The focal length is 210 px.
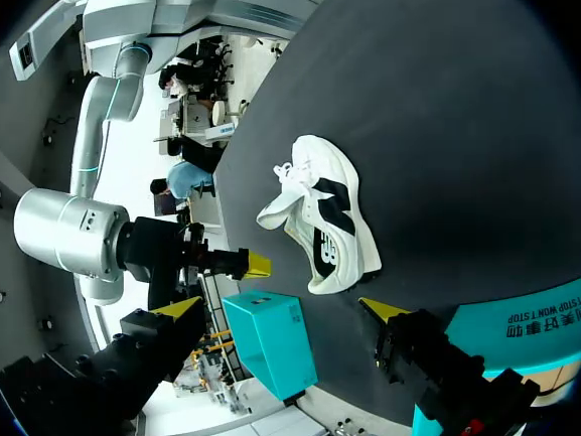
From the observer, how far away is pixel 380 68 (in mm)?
262

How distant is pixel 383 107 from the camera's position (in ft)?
0.919

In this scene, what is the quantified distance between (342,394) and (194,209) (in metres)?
2.806

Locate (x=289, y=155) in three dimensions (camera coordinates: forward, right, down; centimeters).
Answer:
(51.1, -0.2, -15.4)

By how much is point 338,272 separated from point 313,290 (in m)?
0.046

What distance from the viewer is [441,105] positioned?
20.1 cm

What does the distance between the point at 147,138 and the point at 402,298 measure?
4032 mm

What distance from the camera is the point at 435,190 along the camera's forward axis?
237 millimetres

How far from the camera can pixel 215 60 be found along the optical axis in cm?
307.1

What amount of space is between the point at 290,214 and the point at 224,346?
2.826 m

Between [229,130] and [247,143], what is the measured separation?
2549mm

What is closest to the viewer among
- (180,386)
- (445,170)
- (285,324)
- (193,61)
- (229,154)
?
(445,170)

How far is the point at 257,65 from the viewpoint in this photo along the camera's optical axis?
212.6 cm

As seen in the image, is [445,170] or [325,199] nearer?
[445,170]

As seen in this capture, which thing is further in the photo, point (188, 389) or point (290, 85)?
point (188, 389)

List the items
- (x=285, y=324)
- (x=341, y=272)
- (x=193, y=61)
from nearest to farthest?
(x=341, y=272), (x=285, y=324), (x=193, y=61)

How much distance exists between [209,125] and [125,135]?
161.7 centimetres

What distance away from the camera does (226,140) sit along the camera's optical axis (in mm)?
3106

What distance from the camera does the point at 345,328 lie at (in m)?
0.408

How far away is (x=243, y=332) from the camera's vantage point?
783mm

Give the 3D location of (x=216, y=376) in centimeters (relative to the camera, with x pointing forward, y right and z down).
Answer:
(249.5, -111.8, 246.9)

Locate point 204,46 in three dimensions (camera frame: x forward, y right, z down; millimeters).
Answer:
(2882, -1611, -3356)

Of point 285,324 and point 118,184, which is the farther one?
point 118,184
